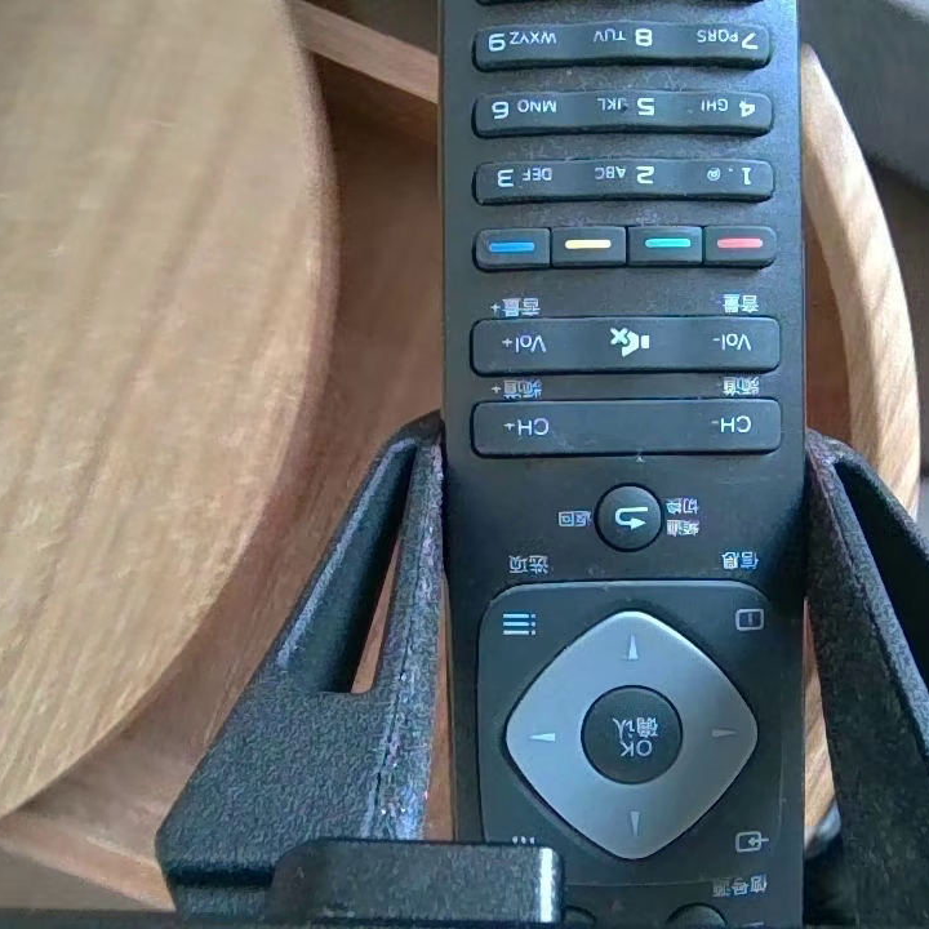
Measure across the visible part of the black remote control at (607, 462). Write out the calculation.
True size: about 4.7 cm
Edges: (447, 464), (804, 460)
Apparent size = sqrt((804 - 447)^2 + (464 - 460)^2) = 357 px
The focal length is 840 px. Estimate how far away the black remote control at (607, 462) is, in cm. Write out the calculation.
Depth = focal length * true size / apparent size = 840 * 4.7 / 357 = 11.1 cm
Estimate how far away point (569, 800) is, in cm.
10.5
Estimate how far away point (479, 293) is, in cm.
11.3
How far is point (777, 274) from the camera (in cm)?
11.2
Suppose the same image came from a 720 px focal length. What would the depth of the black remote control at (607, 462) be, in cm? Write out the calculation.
Depth = focal length * true size / apparent size = 720 * 4.7 / 357 = 9.5 cm
